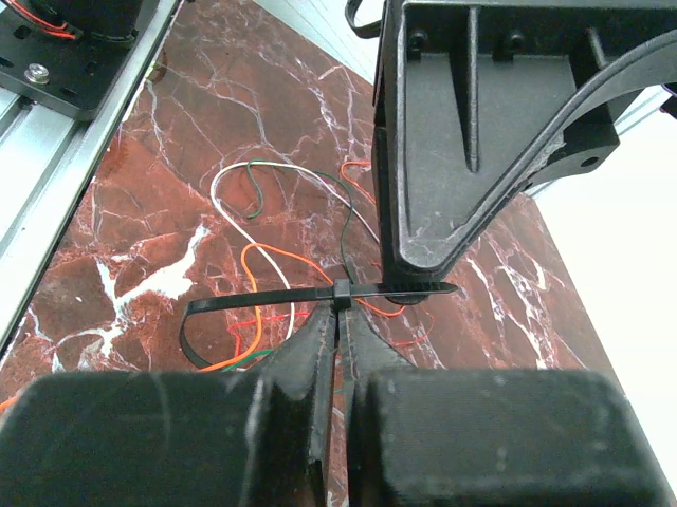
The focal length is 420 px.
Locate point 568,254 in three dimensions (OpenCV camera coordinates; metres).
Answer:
(0.417, -0.005, 0.758)

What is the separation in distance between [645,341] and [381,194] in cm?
65.4

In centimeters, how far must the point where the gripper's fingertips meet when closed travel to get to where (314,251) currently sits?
19.6

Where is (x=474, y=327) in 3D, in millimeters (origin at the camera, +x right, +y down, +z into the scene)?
(139, 75, 432)

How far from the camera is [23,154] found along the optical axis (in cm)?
23.8

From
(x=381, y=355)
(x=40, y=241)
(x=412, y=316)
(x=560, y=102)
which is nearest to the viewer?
(x=381, y=355)

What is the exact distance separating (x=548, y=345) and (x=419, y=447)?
0.558 meters

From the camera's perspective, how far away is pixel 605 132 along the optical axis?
165mm

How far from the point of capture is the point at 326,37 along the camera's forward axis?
61.0 cm

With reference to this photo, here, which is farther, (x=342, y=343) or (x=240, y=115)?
(x=240, y=115)

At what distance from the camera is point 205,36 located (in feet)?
1.374

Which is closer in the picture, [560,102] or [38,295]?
[560,102]

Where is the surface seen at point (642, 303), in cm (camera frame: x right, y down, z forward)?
(46.5, 7.3, 63.4)

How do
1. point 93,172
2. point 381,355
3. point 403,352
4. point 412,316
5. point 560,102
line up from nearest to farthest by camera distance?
1. point 381,355
2. point 560,102
3. point 93,172
4. point 403,352
5. point 412,316

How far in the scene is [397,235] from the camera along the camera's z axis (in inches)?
4.39

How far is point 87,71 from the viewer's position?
279mm

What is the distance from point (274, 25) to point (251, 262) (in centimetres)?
38.3

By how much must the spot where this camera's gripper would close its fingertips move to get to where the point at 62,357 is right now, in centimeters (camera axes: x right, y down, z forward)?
(-12.6, 3.0, 4.5)

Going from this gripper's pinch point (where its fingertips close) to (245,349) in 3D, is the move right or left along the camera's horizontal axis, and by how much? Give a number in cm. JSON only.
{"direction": "left", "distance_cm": 5.3}

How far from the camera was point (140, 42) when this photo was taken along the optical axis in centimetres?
35.0

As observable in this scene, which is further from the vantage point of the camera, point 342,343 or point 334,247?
point 334,247

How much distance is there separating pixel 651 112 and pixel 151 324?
2.855 ft

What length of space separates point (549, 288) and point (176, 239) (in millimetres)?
552

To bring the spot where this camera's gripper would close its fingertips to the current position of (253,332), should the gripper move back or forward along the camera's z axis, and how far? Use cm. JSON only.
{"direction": "forward", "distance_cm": 11.7}

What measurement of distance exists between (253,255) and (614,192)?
0.710 m

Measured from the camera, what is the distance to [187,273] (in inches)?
10.22

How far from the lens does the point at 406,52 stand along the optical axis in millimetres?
128
